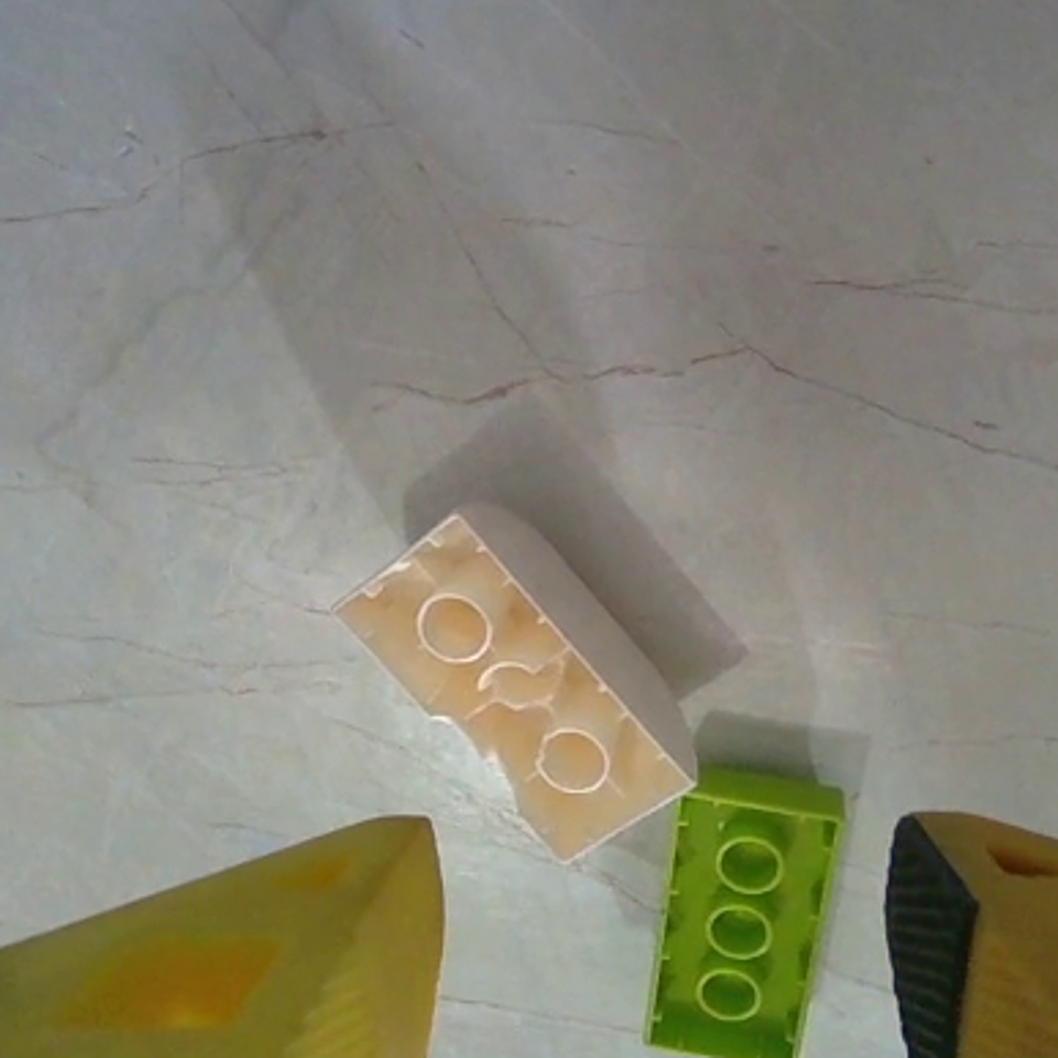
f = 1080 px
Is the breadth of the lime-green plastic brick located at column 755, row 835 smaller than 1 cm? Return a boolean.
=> False
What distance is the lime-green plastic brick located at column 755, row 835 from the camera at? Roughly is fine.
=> ~20 cm.
